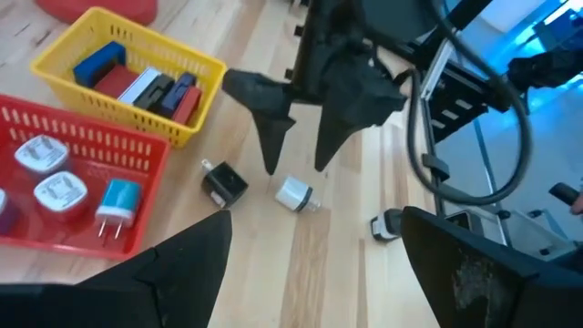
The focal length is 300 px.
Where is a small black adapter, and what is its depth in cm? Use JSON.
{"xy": [224, 183], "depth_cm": 30.6}
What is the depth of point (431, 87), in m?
0.63
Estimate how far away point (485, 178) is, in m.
2.22
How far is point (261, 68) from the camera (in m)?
0.47
